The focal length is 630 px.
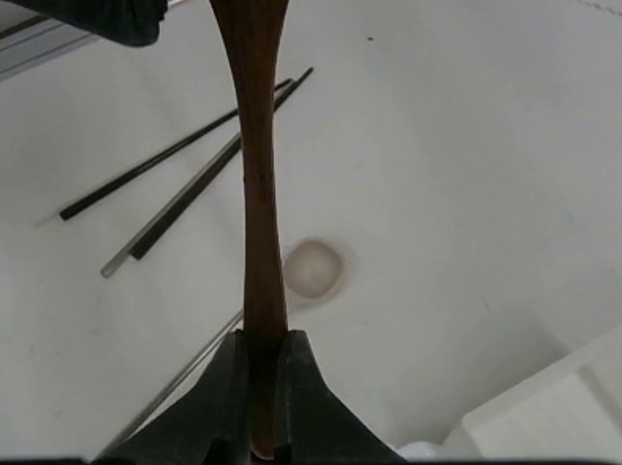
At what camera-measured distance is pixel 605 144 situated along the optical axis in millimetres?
503

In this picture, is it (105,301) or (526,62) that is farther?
(526,62)

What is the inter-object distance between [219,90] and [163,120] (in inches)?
2.19

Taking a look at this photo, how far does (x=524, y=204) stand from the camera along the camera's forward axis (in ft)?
1.582

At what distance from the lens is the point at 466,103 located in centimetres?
53.1

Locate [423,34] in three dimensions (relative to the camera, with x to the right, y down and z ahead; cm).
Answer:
(10.0, -17.7, 57.1)

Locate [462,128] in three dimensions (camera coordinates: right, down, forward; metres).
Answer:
(0.124, -0.084, 0.519)

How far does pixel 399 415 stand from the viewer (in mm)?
414

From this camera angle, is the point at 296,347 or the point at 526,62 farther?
the point at 526,62

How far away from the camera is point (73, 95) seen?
568 mm

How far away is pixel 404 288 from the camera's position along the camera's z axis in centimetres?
45.7

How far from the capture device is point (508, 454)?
396 millimetres

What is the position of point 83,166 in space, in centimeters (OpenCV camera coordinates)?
(-19.4, -5.6, 53.0)

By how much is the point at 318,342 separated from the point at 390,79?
0.243 m

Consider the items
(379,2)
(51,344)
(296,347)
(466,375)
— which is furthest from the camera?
(379,2)

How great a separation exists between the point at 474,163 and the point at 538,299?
0.121m

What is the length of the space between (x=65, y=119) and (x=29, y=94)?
52 mm

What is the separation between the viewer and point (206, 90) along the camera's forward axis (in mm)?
557

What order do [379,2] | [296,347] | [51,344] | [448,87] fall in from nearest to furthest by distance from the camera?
[296,347], [51,344], [448,87], [379,2]

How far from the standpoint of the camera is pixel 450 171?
1.643 ft

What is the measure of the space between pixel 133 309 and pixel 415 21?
0.356 metres

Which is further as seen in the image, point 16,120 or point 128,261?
point 16,120
